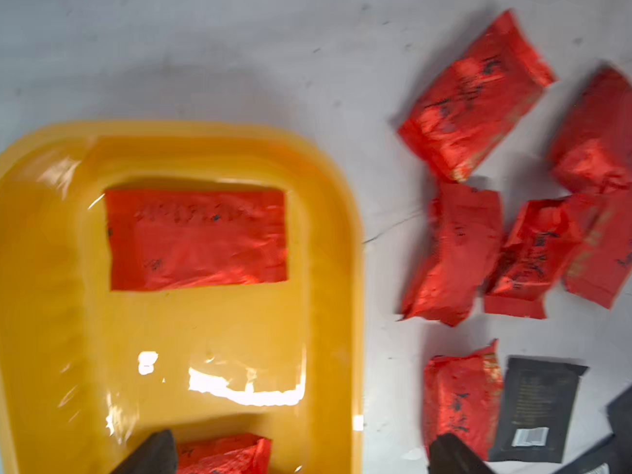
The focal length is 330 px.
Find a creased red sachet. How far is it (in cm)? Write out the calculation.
Pixel: (487, 89)
Endpoints: (447, 68), (512, 128)
Size in pixels = sqrt((512 - 447)^2 + (128 - 68)^2) = 88 px
True size: about 5.5 cm
Distance = focal length * true size / size in pixels = 330 * 5.5 / 88 = 20.6 cm
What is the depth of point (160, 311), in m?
0.20
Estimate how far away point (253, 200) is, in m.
0.20
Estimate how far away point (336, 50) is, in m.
0.20
